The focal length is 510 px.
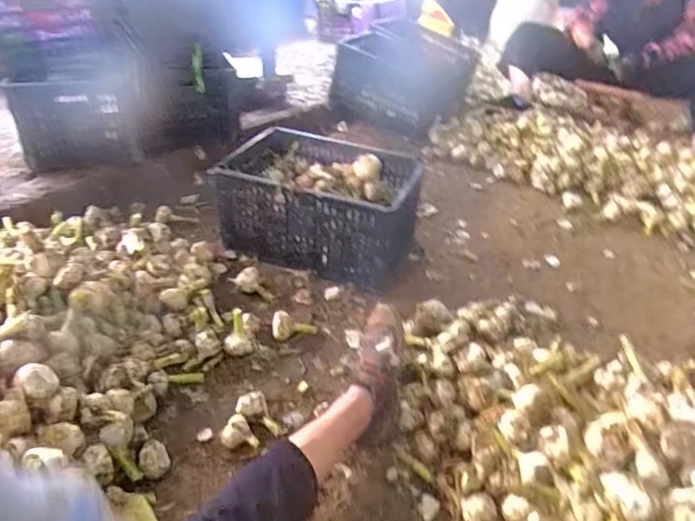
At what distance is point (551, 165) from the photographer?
179.2 cm

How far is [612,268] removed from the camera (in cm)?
139.4

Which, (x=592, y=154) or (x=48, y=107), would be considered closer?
(x=48, y=107)

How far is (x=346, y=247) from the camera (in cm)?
122.1

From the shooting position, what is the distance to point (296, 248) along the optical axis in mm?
1264

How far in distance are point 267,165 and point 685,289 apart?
3.766 feet

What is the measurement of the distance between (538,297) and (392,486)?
69.2 centimetres

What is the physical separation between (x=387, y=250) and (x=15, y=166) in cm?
104.0

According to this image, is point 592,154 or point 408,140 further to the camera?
point 408,140

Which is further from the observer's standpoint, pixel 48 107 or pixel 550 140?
pixel 550 140

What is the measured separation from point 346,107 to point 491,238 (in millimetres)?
949

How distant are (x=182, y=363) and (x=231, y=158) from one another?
549 millimetres

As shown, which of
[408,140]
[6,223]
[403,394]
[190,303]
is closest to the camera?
[403,394]

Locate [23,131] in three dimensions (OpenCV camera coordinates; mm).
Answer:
(-909, -362, 1423)

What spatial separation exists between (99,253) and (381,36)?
1993 millimetres

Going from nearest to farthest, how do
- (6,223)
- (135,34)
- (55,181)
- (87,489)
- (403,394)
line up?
(87,489) < (403,394) < (6,223) < (55,181) < (135,34)

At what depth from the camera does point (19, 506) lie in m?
0.342

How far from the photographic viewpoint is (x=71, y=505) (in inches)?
14.01

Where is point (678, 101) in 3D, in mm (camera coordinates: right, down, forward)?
(1485, -715, 2314)

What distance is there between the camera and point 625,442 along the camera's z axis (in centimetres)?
71.5

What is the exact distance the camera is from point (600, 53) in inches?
87.19

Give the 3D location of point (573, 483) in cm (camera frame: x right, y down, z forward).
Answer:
(31.5, 31.2, 71.8)

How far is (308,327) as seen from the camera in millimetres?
1092
